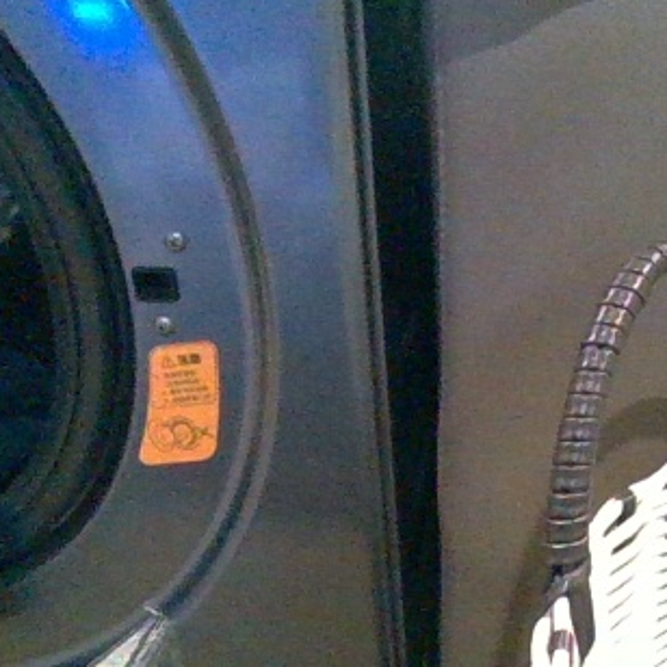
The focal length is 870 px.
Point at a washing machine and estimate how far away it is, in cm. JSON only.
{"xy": [63, 135], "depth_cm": 32.8}
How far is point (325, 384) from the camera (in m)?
0.369
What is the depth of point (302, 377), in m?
0.368
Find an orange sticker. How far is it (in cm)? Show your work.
Pixel: (185, 384)
Edges: (151, 402), (220, 406)
Size in the image = √((220 − 151)² + (406 − 402)²) = 69 px
Actual size ≈ 3.2 cm
Distance = focal length × actual size ÷ size in the image = 870 × 3.2 ÷ 69 = 40.3 cm
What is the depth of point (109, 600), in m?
0.443
